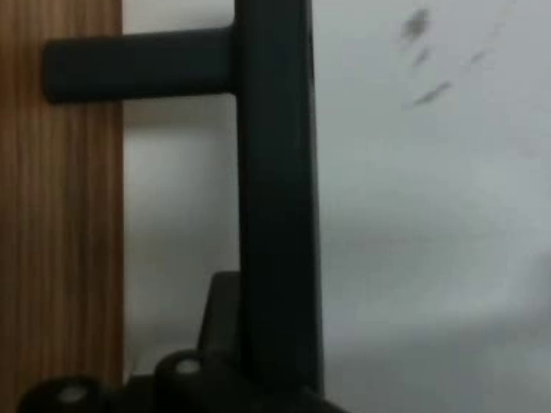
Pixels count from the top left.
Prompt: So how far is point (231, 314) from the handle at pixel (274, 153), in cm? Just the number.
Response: 3.0

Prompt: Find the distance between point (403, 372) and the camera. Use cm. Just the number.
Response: 19.5

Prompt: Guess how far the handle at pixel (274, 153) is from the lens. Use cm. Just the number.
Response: 15.4

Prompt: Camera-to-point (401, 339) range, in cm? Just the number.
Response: 19.6

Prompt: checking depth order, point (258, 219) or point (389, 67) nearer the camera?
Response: point (258, 219)

